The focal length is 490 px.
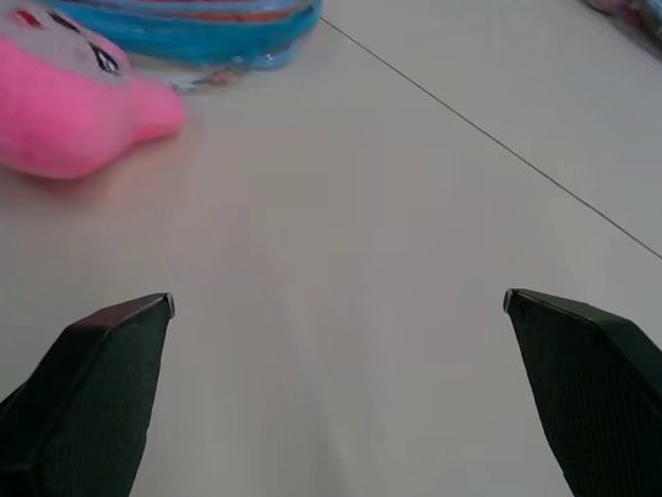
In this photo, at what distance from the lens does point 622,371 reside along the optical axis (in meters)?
0.07

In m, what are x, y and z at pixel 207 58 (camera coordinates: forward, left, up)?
(0.260, 0.066, 0.102)

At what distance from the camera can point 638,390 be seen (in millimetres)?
63

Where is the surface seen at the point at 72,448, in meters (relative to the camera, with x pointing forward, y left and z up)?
(0.059, 0.033, -0.025)

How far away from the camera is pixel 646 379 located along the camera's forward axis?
63mm

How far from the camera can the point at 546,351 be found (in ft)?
0.28

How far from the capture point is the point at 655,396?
61mm

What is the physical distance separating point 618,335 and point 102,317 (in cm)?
8.0

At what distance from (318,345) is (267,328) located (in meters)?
0.02

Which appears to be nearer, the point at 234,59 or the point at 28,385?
the point at 28,385

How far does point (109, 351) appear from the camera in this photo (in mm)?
70

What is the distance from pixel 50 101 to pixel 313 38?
7.67 inches

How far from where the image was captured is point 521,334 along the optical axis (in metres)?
0.10

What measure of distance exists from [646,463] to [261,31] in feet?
0.87

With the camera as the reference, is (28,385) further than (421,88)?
No

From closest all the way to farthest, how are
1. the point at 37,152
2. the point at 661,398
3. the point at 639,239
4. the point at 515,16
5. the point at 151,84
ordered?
the point at 661,398
the point at 37,152
the point at 151,84
the point at 639,239
the point at 515,16

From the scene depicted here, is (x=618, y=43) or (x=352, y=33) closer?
(x=352, y=33)

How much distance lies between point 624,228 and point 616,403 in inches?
10.16

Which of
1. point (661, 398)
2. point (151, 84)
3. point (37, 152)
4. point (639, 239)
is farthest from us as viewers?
point (639, 239)

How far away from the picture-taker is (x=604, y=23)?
1.502 ft

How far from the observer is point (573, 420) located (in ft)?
0.25

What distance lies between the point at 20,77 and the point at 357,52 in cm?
21.5

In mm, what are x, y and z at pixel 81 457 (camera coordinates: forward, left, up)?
(61, 33, -27)
